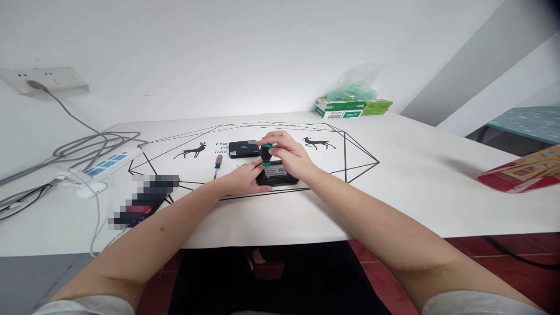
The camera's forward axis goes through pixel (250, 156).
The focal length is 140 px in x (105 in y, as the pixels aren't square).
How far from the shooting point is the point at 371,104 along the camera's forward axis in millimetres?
684

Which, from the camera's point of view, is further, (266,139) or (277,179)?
(277,179)

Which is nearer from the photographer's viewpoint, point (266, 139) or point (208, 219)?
point (266, 139)

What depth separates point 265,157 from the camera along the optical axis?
0.299 m

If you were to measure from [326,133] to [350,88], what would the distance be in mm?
363

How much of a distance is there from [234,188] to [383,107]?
91.5 cm

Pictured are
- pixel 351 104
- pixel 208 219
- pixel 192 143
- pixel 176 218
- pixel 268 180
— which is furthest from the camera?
pixel 351 104

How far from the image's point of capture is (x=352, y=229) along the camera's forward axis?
0.243m

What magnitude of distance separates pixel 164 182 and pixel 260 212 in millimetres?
288

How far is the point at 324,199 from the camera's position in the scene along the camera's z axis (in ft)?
0.847

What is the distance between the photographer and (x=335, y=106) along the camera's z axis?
2.204ft

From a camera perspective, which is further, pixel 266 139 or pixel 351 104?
pixel 351 104

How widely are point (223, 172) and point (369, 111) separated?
84.1 cm

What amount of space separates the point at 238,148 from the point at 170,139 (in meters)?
0.349

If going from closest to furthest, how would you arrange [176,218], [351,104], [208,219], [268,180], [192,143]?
[176,218] → [208,219] → [268,180] → [192,143] → [351,104]

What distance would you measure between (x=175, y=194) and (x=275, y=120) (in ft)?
2.037

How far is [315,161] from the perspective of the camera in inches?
17.59

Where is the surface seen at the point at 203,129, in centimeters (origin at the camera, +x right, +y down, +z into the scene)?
(-23.7, -18.4, 70.1)

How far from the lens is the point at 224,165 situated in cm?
45.1

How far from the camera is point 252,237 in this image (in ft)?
0.876

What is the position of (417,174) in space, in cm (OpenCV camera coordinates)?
(42.8, 6.0, 35.3)

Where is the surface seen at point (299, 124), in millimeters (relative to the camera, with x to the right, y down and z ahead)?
(237, -205, 662)

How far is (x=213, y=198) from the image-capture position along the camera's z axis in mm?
295
